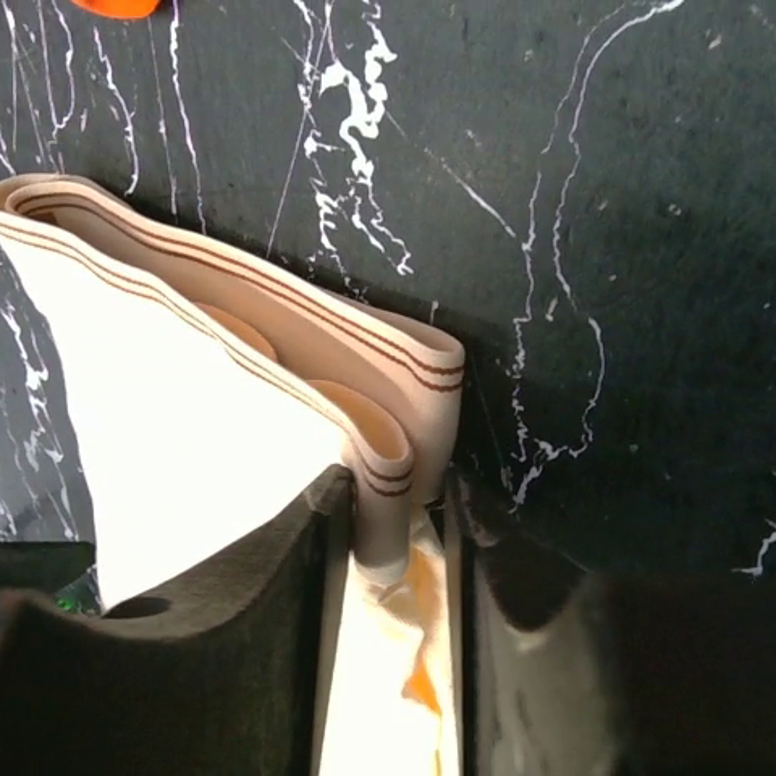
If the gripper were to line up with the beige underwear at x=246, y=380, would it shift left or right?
left
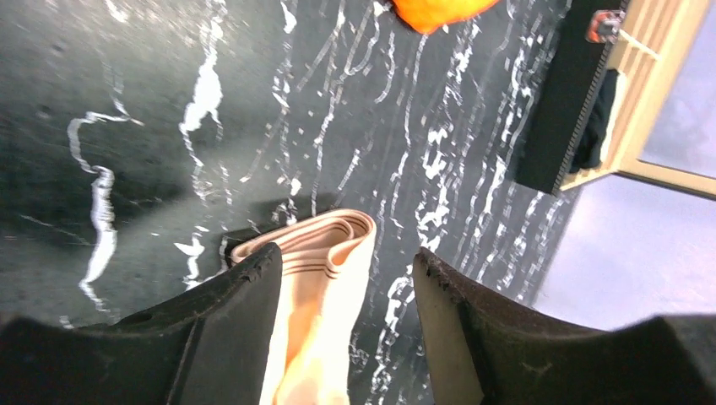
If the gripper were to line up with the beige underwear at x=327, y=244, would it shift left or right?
left
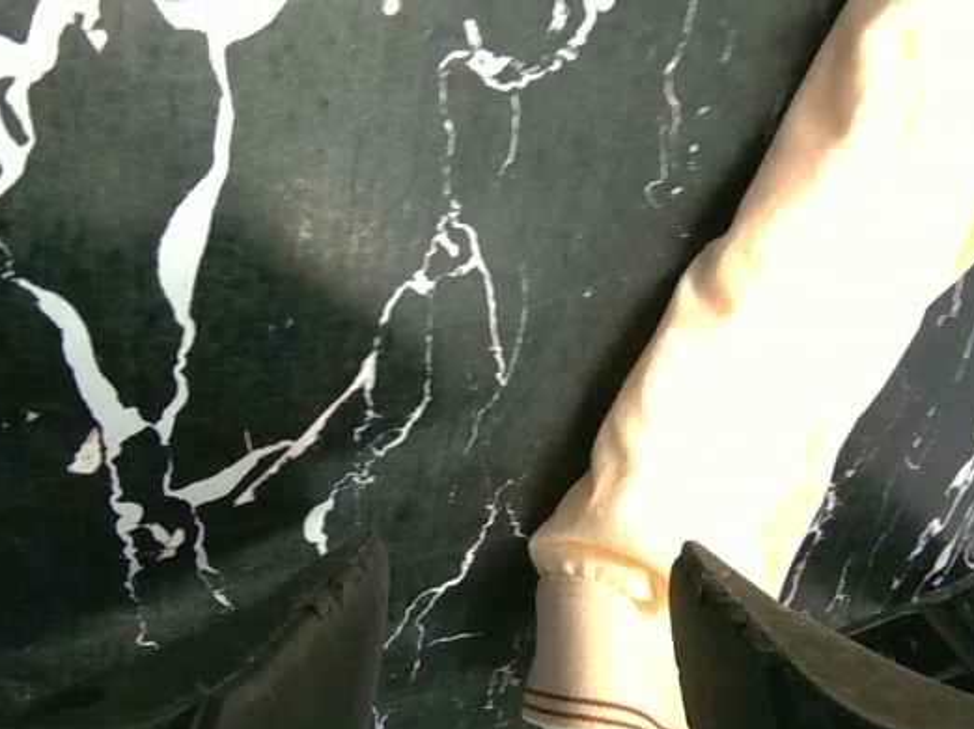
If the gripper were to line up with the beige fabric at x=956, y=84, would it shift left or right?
right
